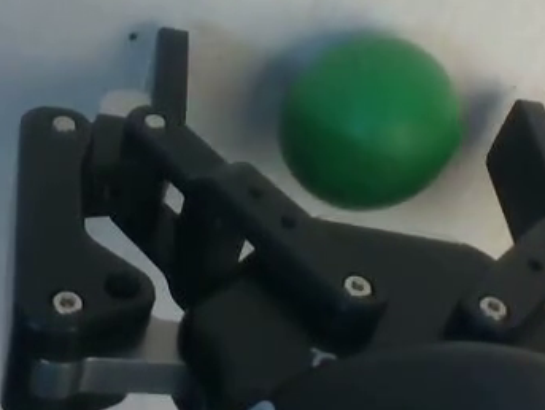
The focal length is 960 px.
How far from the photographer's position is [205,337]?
0.138 metres

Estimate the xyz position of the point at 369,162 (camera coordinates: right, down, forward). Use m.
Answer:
(0.022, -0.010, 0.223)

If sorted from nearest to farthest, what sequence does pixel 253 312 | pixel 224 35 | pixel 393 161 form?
1. pixel 253 312
2. pixel 393 161
3. pixel 224 35

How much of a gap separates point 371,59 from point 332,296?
9.9 centimetres

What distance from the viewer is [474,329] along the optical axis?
136mm

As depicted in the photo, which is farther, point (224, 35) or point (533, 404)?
point (224, 35)

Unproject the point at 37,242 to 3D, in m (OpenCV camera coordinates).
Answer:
(-0.037, 0.006, 0.149)

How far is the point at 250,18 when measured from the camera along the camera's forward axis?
240 millimetres

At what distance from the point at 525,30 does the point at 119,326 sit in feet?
0.489

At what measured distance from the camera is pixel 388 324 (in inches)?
5.46

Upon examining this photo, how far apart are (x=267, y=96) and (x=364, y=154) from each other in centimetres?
4.4

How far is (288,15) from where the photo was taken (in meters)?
0.241

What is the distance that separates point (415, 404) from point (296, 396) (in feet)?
0.048

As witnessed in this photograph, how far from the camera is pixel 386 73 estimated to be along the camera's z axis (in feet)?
0.727

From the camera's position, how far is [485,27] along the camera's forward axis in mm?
246

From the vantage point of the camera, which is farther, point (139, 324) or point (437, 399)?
point (139, 324)

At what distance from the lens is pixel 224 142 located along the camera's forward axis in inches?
10.43

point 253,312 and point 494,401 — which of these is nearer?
point 494,401

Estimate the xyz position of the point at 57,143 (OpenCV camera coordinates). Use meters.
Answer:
(-0.039, -0.011, 0.174)

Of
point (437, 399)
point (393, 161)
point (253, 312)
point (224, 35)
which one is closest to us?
point (437, 399)

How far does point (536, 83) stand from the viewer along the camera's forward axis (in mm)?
258

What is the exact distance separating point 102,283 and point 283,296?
0.027 m

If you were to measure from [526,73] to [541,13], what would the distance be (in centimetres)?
1.8
